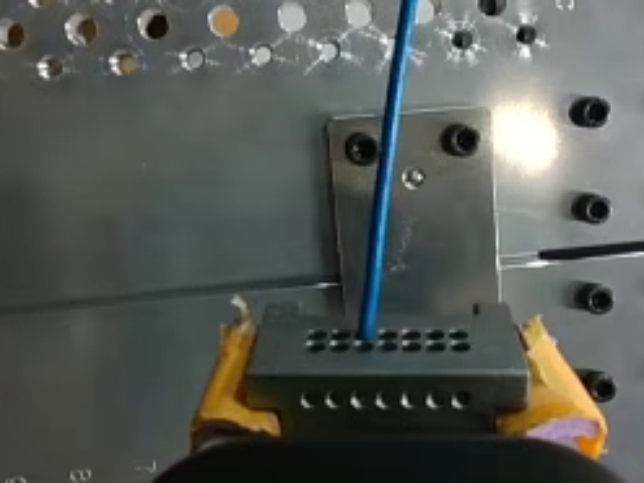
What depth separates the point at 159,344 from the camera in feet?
0.81

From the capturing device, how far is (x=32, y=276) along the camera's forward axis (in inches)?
9.45

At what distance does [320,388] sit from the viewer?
0.11 meters

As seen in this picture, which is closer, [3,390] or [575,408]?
[575,408]

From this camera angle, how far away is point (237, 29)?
23.1cm

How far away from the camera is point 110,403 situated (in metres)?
0.25

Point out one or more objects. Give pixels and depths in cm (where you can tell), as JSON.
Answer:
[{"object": "grey connector", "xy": [388, 359], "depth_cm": 11.5}, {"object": "blue cable", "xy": [393, 131]}]

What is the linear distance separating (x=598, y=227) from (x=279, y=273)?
0.10 meters

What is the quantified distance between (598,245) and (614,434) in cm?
6.5

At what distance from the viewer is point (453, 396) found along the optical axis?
0.366 ft

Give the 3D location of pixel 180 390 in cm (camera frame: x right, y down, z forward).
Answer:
(-4.4, 4.7, 24.8)

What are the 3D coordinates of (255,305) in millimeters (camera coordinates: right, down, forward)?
(-20, 20, 245)

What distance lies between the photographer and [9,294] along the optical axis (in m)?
0.24

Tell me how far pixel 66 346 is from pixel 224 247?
0.06 metres

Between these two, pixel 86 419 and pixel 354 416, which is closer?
pixel 354 416

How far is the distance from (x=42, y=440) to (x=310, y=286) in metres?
0.10

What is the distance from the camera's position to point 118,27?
229 millimetres
